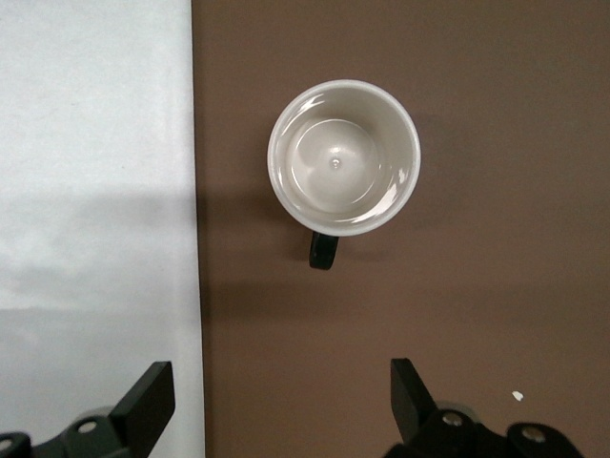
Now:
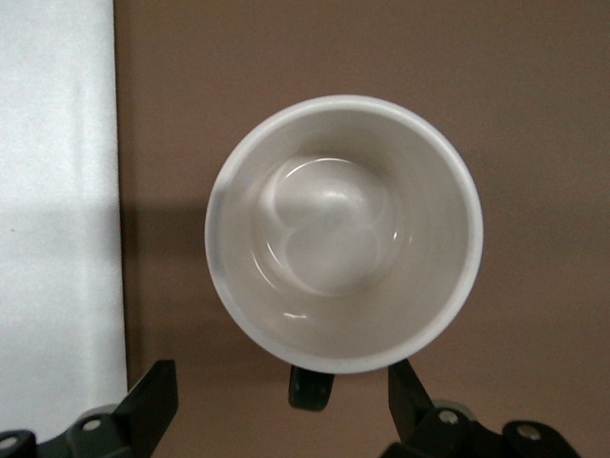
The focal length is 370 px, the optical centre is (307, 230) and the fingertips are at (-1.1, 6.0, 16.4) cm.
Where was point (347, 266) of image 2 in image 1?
[347, 193]
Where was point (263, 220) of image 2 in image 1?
[291, 161]
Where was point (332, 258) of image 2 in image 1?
[337, 187]
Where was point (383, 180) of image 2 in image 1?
[371, 134]
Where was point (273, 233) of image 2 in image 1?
[298, 171]
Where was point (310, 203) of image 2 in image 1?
[322, 150]
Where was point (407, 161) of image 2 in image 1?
[384, 122]
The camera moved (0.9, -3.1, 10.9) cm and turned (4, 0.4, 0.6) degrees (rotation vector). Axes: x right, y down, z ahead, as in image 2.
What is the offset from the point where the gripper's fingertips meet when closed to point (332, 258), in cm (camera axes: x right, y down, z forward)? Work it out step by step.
Match in image 1: (337, 187)
Lens distortion: small
Corrected for the turn = (337, 187) rotated by (-4, -0.4, -0.6) degrees = (334, 213)
Shift in y = 213 - 258 = -45 px
Pixels from centre = 213 - 230 = -17 px
Depth = (focal length · move down - pixels from centre · move ahead) / shift = (370 · (-3.1) - (-17) · 10.9) / (-45) = (-1147 - (-185.3)) / (-45) = -961.7 / (-45) = 21.4 cm
Right of the camera = (x - centre x) · depth / focal length = (332 - 307) · 21.4 / 370 = 1.4 cm
Down from the camera = (y - centre y) · depth / focal length = (258 - 230) · 21.4 / 370 = 1.6 cm
From the fingertips = (right, down, depth) - fingertips = (1.4, 1.6, 21.4) - (-1.1, 6.0, 16.4) = (2.5, -4.4, 5.0) cm
Would the fingertips close on that exact spot? no
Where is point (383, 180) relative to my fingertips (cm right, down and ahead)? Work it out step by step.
Match in image 1: (371, 134)
Lens distortion: small
Corrected for the turn = (371, 134) rotated by (-4, -0.4, -0.6) degrees = (367, 161)
Shift in y = 161 - 180 = -19 px
Pixels from centre = 161 - 230 = -69 px
Depth = (focal length · move down - pixels from centre · move ahead) / shift = (370 · (-3.1) - (-69) · 10.9) / (-19) = (-1147 - (-752.1)) / (-19) = -394.9 / (-19) = 20.8 cm
Right of the camera = (x - centre x) · depth / focal length = (383 - 307) · 20.8 / 370 = 4.3 cm
Down from the camera = (y - centre y) · depth / focal length = (180 - 230) · 20.8 / 370 = -2.8 cm
From the fingertips = (right, down, depth) - fingertips = (4.3, -2.8, 20.8) - (-1.1, 6.0, 16.4) = (5.4, -8.8, 4.4) cm
Would the fingertips close on that exact spot? no
